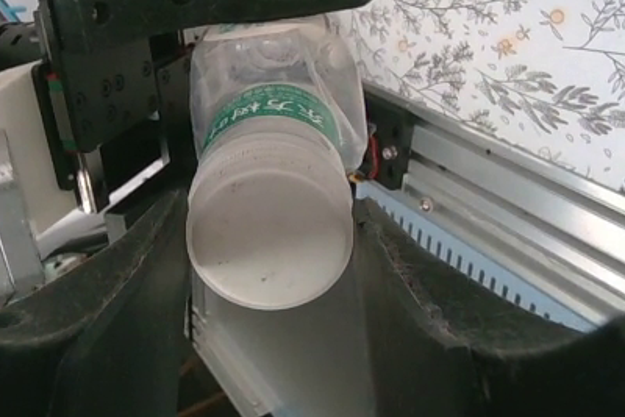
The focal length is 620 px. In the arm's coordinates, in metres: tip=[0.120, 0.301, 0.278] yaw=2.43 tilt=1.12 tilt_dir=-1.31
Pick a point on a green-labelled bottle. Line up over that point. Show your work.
Green-labelled bottle: pixel (275, 117)
Where the gripper would land: (274, 210)
Error right in the picture ≈ -0.018 m
Error up in the picture ≈ 0.018 m
Picture right, in the arm's axes = (cos(yaw), sin(yaw)) = (cos(2.43), sin(2.43)) = (-0.757, 0.653)
Picture up, in the arm's axes = (-sin(yaw), cos(yaw)) = (-0.653, -0.757)
Move = error right × picture right + error up × picture up = -0.018 × (-0.757, 0.653) + 0.018 × (-0.653, -0.757) = (0.002, -0.025) m
Target = tip + move = (0.120, 0.301) + (0.002, -0.025) = (0.122, 0.276) m
Length of the move = √(0.002² + (-0.025)²) = 0.025 m
Already lined up (within 0.02 m)? 0.025 ≥ 0.02, so no
